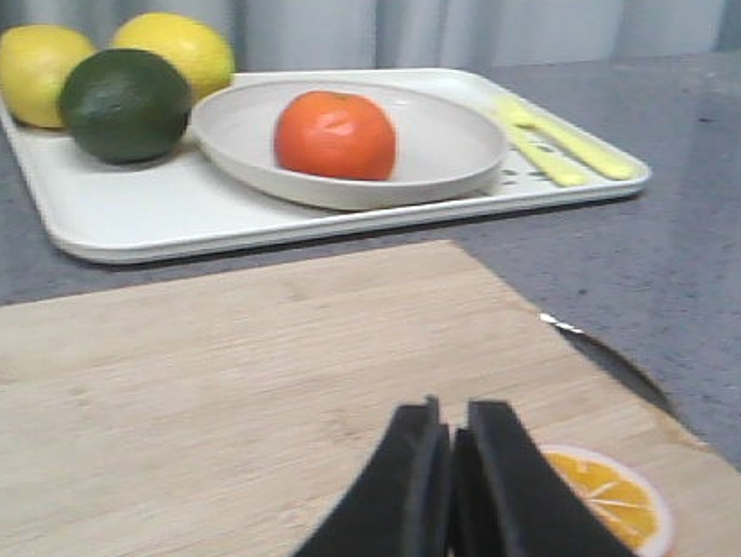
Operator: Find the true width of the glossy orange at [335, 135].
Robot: 6.6 cm or so.
